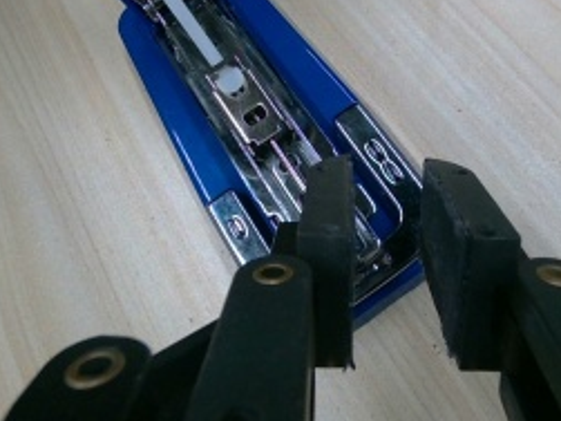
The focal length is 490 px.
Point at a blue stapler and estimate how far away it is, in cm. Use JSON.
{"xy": [262, 113], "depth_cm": 14.4}
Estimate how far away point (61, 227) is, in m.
0.160
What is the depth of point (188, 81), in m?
0.151
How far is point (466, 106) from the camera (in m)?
0.155
